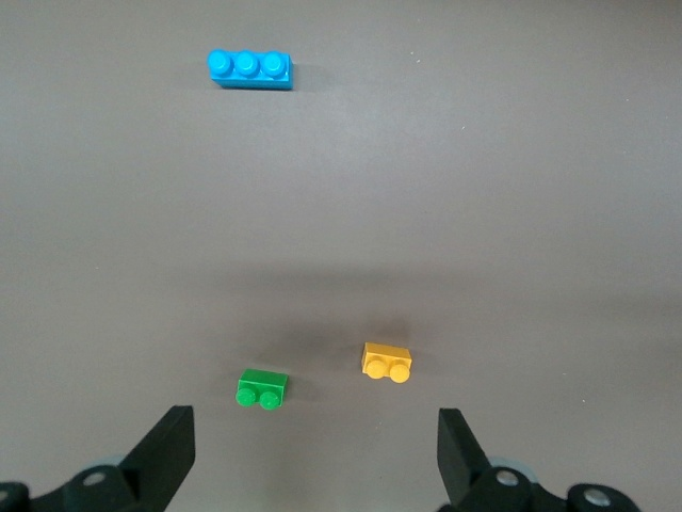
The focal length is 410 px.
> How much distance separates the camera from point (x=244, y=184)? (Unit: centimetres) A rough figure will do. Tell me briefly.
I'd estimate 55cm.
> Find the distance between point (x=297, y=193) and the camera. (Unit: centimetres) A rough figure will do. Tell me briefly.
It's about 55cm away.
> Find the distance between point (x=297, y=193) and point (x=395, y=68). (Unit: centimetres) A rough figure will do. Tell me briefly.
roughly 20cm
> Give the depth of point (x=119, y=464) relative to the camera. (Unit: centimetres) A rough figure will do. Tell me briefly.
12cm, roughly.
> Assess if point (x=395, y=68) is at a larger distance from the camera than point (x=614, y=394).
No
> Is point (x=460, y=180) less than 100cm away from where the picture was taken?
Yes
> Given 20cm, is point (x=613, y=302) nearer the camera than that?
No
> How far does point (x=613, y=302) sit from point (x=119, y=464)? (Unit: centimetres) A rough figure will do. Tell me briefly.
I'd say 64cm.
